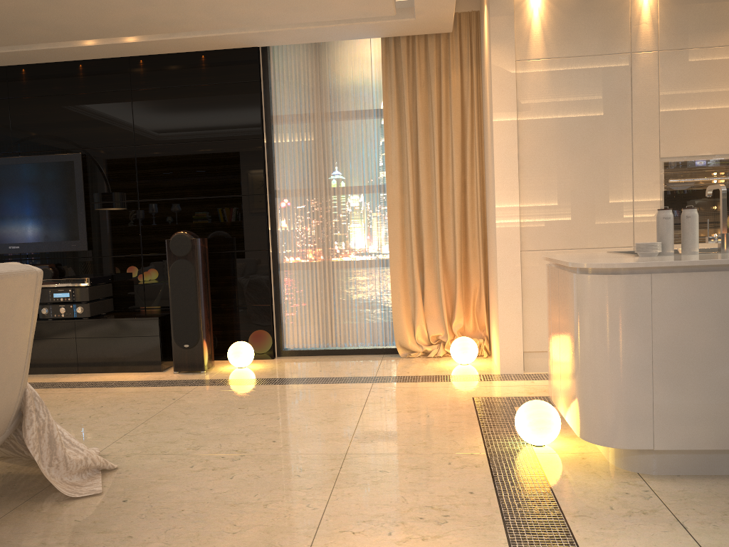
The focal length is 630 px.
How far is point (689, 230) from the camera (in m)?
2.804
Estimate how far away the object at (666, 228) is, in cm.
285.1
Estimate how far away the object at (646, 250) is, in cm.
283.4
